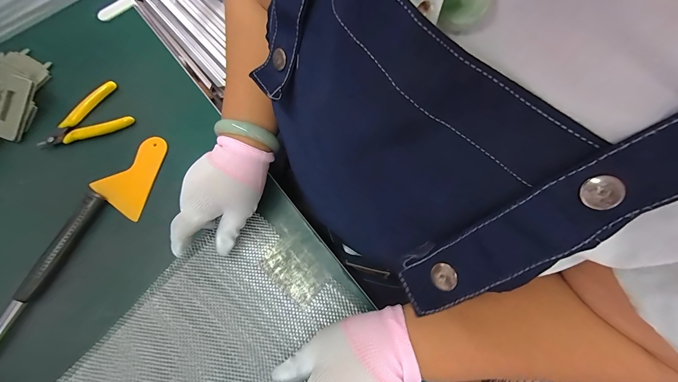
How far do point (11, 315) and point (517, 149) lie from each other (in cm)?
49.4

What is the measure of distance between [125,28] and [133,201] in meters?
0.322

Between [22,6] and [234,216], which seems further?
[22,6]

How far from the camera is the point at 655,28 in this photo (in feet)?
0.296

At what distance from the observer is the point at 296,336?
30.7cm

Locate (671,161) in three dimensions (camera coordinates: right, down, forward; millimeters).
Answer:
(119, -11, 103)

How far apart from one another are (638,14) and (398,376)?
0.258 metres

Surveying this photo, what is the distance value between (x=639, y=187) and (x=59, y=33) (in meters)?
0.705

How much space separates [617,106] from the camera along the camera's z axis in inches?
4.23

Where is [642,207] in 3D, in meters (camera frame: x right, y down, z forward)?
(0.118, 0.006, 0.112)

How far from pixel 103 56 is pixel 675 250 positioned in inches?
26.38

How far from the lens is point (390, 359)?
23.3 cm

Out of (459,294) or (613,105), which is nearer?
(613,105)

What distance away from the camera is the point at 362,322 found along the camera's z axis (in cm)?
25.6

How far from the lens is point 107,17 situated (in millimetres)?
462

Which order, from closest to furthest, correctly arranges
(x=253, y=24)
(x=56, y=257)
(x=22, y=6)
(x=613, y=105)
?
(x=613, y=105)
(x=253, y=24)
(x=56, y=257)
(x=22, y=6)

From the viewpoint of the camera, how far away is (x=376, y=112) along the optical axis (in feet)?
0.531

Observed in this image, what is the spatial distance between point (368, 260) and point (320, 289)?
0.266ft

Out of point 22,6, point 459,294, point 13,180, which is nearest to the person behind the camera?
point 459,294

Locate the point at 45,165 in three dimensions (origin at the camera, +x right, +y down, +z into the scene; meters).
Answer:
(-0.398, -0.035, 0.389)

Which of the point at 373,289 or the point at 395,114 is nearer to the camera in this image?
the point at 395,114

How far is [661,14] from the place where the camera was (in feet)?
0.289

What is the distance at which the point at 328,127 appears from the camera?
0.645ft
